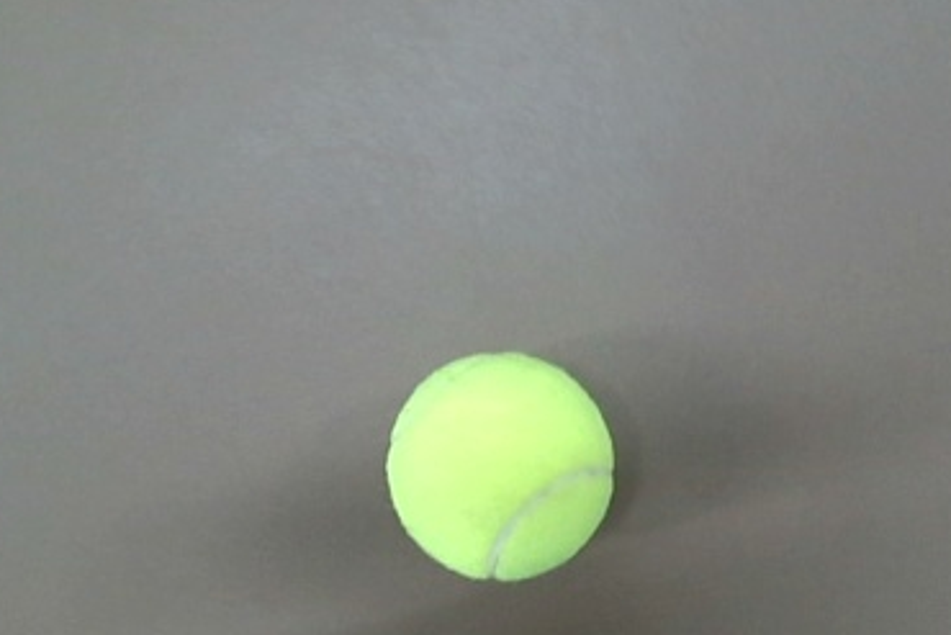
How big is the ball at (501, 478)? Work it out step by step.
Real span ≈ 6.5 cm
Endpoints: (501, 353), (501, 582)
Apparent span = 582 − 353 = 229 px
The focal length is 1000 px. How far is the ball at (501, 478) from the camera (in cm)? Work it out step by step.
Depth = focal length × real span ÷ apparent span = 1000 × 6.5 ÷ 229 = 28.4 cm
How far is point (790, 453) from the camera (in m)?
0.322
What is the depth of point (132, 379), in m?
0.325
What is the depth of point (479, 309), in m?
0.322
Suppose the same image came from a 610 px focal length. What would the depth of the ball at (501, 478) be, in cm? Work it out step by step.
Depth = focal length × real span ÷ apparent span = 610 × 6.5 ÷ 229 = 17.3 cm
